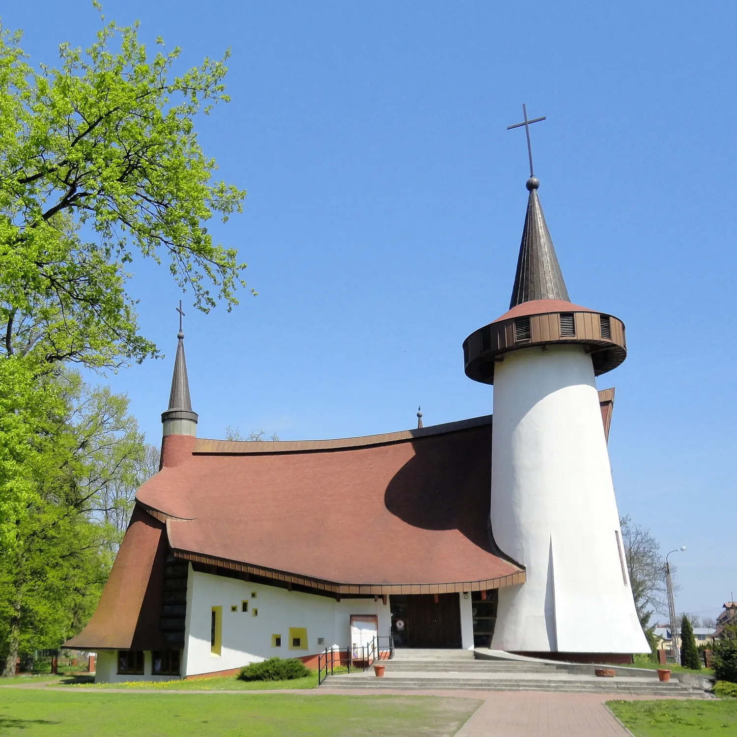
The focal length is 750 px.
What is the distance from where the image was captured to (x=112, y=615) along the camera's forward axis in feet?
74.4

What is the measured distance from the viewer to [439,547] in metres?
21.6

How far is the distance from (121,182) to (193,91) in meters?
2.06

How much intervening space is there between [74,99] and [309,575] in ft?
44.3

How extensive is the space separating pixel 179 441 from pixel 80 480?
17.6 feet

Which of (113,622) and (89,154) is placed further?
(113,622)

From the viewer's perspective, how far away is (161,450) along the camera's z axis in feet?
95.7

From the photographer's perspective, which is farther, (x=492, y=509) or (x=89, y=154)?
(x=492, y=509)

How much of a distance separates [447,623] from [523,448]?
550cm

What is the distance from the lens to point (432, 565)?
2077cm

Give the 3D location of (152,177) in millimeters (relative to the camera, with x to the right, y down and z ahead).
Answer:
(-3662, -3229, 12695)

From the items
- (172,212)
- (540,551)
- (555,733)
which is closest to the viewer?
(555,733)

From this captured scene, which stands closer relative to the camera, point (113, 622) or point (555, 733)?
point (555, 733)

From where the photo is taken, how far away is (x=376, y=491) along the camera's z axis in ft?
82.1

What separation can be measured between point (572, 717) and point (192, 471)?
18958 mm

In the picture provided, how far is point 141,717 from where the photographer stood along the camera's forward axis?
12.3m

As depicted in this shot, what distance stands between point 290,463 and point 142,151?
670 inches

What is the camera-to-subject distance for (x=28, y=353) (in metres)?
24.0

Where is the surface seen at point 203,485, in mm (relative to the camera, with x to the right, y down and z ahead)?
(-5907, 4199, 26891)

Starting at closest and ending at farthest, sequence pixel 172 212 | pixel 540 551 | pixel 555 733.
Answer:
pixel 555 733, pixel 172 212, pixel 540 551

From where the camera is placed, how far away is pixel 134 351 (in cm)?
1408

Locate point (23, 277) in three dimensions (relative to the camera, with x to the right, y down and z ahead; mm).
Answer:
(-5264, -1385, 11461)

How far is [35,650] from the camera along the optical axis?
3072cm
